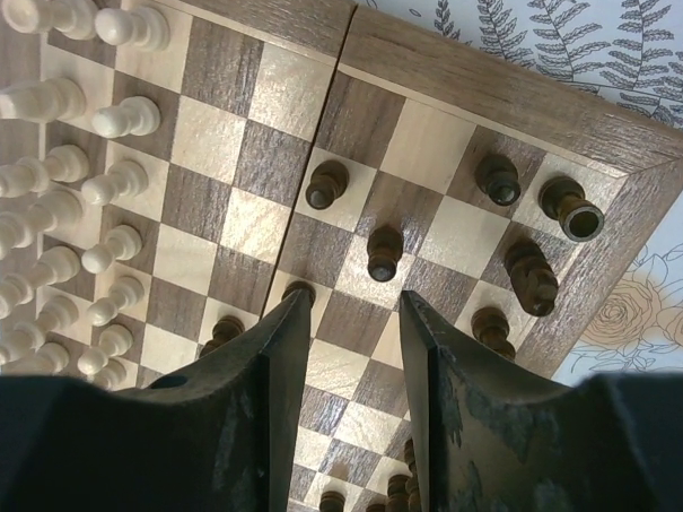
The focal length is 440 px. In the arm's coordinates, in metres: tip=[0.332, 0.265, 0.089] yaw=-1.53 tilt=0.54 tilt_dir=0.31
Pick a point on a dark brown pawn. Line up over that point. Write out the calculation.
Dark brown pawn: at (386, 240)
Spot straight below the gripper: (363, 270)
Gap right in the image ≈ 0.007 m
Gap up in the image ≈ 0.007 m
Image right, in the arm's axes = (cos(yaw), sin(yaw)) = (cos(-1.53), sin(-1.53)) = (0.041, -0.999)
Image up, in the arm's axes = (-sin(yaw), cos(yaw)) = (0.999, 0.041)
Move = gap right * image right + gap up * image up = 0.007 * (0.041, -0.999) + 0.007 * (0.999, 0.041) = (0.007, -0.007) m
New position = tip + move = (0.332, 0.265) + (0.007, -0.007) = (0.339, 0.258) m
Length of the move = sqrt(0.007^2 + (-0.007)^2) = 0.010 m
Lined up already (within 0.02 m)? 0.010 < 0.02, so yes
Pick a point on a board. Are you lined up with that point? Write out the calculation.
Board: at (253, 93)
Spot straight below the gripper: (363, 270)
Gap right in the image ≈ -0.047 m
Gap up in the image ≈ 0.066 m
Image right, in the arm's axes = (cos(yaw), sin(yaw)) = (cos(-1.53), sin(-1.53)) = (0.041, -0.999)
Image up, in the arm's axes = (-sin(yaw), cos(yaw)) = (0.999, 0.041)
Move = gap right * image right + gap up * image up = -0.047 * (0.041, -0.999) + 0.066 * (0.999, 0.041) = (0.064, 0.050) m
New position = tip + move = (0.332, 0.265) + (0.064, 0.050) = (0.396, 0.315) m
Length of the move = sqrt(0.064^2 + 0.050^2) = 0.081 m
Lined up (within 0.02 m)? 0.081 >= 0.02, so no
